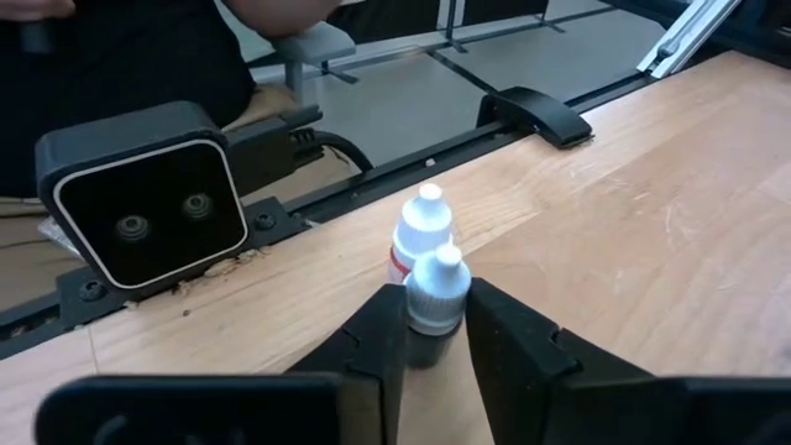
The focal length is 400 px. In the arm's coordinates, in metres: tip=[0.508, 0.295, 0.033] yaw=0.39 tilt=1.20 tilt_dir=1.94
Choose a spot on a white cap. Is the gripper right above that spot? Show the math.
White cap: pixel (438, 282)
Spot straight below the gripper: (436, 291)
Error right in the image ≈ -0.001 m
Error up in the image ≈ -0.006 m (as if seen from straight overhead; perspective puts the point's pixel above the landing spot)
Image right, in the arm's axes = (cos(yaw), sin(yaw)) = (cos(0.39), sin(0.39)) = (0.925, 0.380)
Image up, in the arm's axes = (-sin(yaw), cos(yaw)) = (-0.380, 0.925)
Move = error right * image right + error up * image up = -0.001 * (0.925, 0.380) + (-0.006) * (-0.380, 0.925) = (0.001, -0.006) m
Target = tip + move = (0.508, 0.295) + (0.001, -0.006) = (0.509, 0.289) m
Length of the move = sqrt(0.001^2 + (-0.006)^2) = 0.006 m
Lined up (within 0.02 m)? 0.006 < 0.02, so yes
